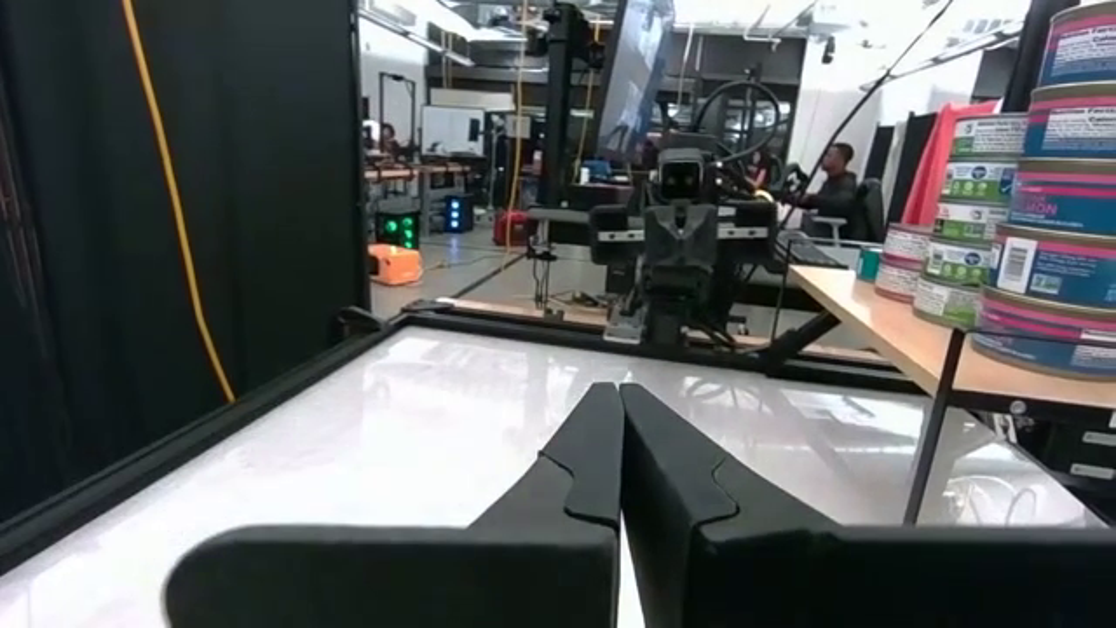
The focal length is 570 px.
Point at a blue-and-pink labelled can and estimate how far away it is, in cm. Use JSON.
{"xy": [1064, 197], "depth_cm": 32.6}
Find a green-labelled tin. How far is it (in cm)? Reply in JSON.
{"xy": [947, 304], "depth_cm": 44.4}
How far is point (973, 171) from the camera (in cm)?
42.4
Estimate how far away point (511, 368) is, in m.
0.71
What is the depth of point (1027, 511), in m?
0.47
